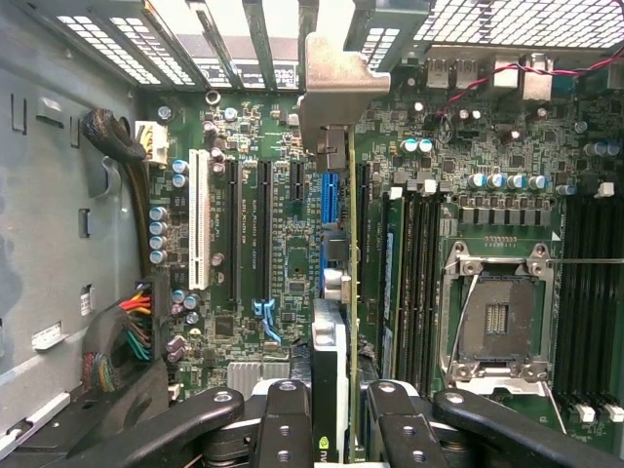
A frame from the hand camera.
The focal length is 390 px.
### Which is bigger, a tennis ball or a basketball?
A basketball

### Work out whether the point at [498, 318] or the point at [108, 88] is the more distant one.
point at [498, 318]

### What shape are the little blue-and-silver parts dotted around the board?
Small round cylinders

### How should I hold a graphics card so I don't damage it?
By its edges, avoiding the gold contacts

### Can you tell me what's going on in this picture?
A black gripper is holding a graphics card edge-on over a green motherboard inside an open metal computer case.

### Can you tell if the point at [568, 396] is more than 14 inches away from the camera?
No.

